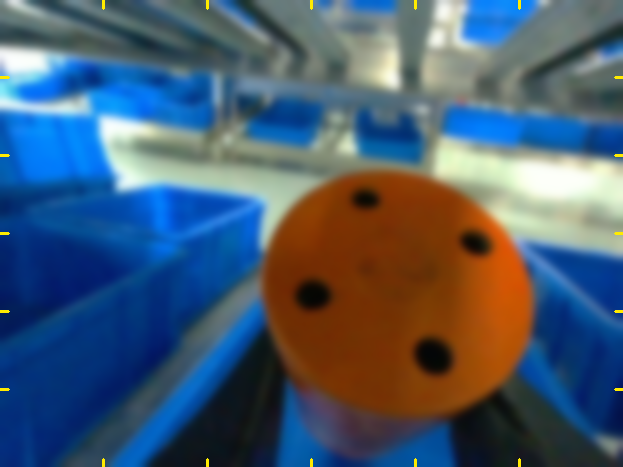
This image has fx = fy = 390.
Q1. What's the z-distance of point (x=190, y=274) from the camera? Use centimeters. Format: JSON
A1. {"estimate_cm": 65.2}

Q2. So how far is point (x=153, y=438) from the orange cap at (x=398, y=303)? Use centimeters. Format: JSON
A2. {"estimate_cm": 25.8}

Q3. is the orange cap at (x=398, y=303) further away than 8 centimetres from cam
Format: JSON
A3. {"estimate": false}

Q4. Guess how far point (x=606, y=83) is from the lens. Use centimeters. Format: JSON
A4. {"estimate_cm": 58.9}

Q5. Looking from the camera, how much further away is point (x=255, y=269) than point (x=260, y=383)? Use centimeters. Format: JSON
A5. {"estimate_cm": 92.2}

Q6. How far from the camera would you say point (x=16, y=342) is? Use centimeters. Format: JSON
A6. {"estimate_cm": 32.8}

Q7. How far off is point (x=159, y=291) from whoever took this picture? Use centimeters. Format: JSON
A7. {"estimate_cm": 53.6}

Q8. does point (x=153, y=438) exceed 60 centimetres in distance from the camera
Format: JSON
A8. {"estimate": false}

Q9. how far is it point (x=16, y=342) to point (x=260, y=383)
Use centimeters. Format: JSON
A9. {"estimate_cm": 35.9}

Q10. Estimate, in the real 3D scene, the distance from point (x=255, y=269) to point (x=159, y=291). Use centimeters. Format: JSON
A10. {"estimate_cm": 46.1}

